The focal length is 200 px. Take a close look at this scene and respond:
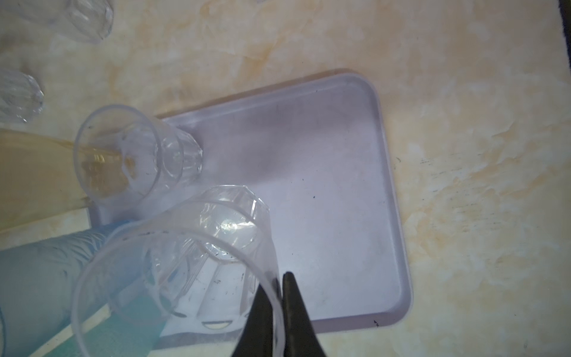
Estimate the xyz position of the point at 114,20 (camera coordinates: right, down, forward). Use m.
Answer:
(-0.218, -0.186, 0.267)

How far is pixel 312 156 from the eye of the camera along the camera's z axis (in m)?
0.237

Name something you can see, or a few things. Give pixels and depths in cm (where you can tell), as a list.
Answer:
- standing tumbler (130, 155)
- lavender tray (324, 170): 23.5 cm

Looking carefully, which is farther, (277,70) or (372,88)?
(277,70)

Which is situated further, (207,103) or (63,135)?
(63,135)

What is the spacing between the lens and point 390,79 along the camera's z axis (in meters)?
0.227

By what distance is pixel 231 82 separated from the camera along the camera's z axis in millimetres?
249

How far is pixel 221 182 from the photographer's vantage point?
251mm

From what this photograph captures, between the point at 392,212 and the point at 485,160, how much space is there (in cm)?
11.2

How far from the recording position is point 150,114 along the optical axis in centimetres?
26.3

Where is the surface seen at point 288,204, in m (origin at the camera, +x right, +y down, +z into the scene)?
(0.013, 0.040, 0.242)

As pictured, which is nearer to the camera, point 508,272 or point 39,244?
point 39,244

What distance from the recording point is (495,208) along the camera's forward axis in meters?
0.218

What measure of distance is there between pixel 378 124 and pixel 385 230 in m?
0.114

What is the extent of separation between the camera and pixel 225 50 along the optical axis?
0.249m

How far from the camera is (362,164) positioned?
230 millimetres

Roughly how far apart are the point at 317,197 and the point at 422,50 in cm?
19.4

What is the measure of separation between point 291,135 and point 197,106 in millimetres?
125
